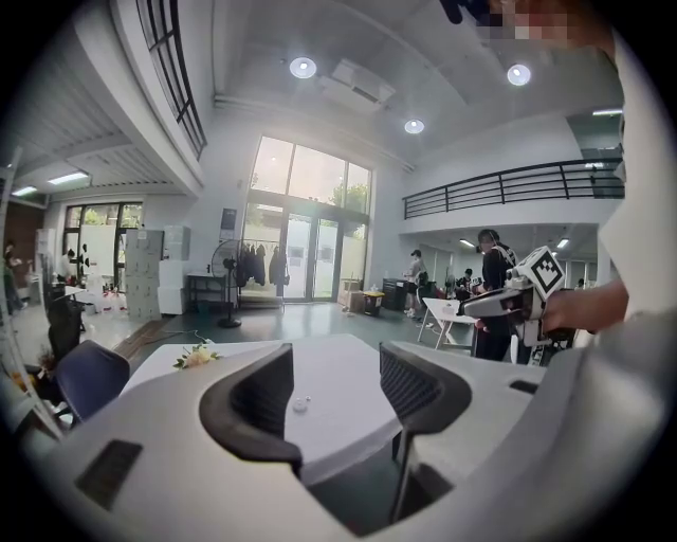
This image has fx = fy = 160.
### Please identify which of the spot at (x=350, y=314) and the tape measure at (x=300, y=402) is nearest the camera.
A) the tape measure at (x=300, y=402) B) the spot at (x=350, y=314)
A)

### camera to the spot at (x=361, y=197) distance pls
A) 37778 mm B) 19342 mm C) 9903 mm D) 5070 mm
D)

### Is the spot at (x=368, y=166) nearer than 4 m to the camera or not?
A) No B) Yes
A)

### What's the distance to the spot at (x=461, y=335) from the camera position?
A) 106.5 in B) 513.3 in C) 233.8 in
A)

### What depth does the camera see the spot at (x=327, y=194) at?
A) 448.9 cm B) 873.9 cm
A)

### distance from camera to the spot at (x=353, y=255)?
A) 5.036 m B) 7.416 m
A)

